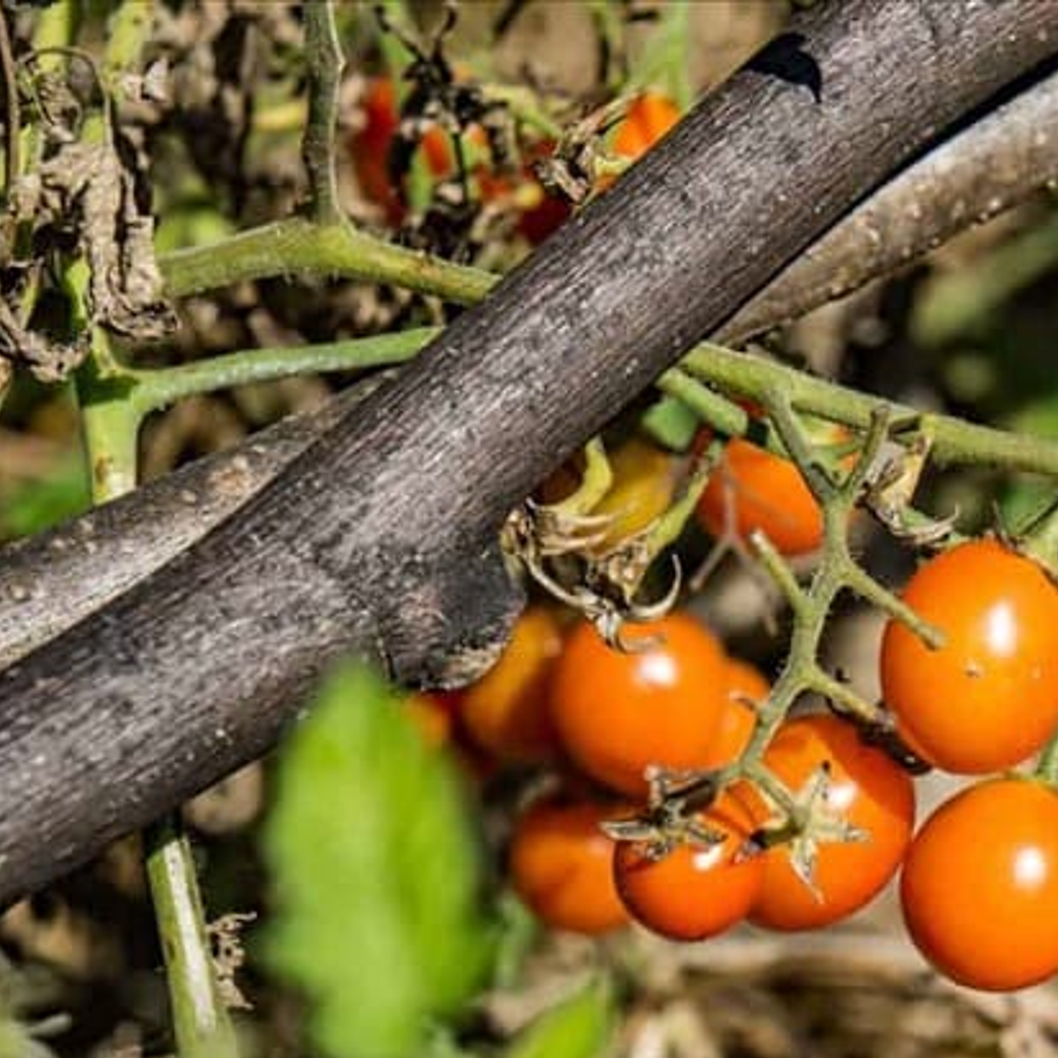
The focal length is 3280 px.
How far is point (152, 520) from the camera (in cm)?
42.1
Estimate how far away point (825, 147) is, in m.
0.420
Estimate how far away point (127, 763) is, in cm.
36.8
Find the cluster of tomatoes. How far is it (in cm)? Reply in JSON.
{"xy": [861, 789], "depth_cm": 43.6}
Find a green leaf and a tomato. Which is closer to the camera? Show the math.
Green leaf: at (373, 879), depth ≈ 29.5 cm
Tomato: at (982, 658), depth ≈ 40.6 cm
Comparison: 29.5 < 40.6
Closer: green leaf
